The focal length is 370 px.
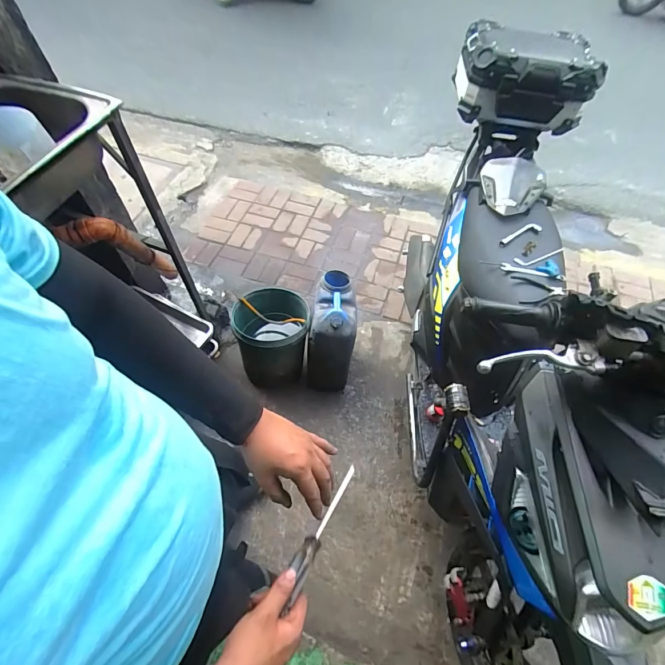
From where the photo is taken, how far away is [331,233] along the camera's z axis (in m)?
2.421

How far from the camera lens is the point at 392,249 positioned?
2371mm

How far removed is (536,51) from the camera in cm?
141.7

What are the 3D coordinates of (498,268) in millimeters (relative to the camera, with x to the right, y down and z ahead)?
(477, -183, 1069)

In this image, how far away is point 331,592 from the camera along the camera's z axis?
3.760 feet

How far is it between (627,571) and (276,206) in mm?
2550

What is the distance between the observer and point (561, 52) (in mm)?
1444

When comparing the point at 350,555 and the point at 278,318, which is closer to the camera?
the point at 350,555

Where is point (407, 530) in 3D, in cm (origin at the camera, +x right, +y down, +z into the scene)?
(25.8, 68.0, 127.8)

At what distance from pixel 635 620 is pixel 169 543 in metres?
0.693

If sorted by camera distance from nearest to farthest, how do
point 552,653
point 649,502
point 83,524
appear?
point 83,524 < point 649,502 < point 552,653

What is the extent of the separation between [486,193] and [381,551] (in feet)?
4.130

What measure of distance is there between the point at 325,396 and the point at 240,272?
3.296ft

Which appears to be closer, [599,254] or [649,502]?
[649,502]

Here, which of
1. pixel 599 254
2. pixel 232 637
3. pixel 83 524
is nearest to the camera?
pixel 83 524

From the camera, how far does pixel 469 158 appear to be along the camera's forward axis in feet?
5.113

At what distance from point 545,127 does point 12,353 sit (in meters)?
1.666

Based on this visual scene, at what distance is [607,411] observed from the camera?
2.021 feet

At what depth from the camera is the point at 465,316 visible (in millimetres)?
1212

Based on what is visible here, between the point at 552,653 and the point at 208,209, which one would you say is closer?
the point at 552,653

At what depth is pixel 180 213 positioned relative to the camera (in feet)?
8.649

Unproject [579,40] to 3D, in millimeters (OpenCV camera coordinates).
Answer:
(960, -1136, 1445)

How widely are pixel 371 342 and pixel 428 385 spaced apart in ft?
1.987
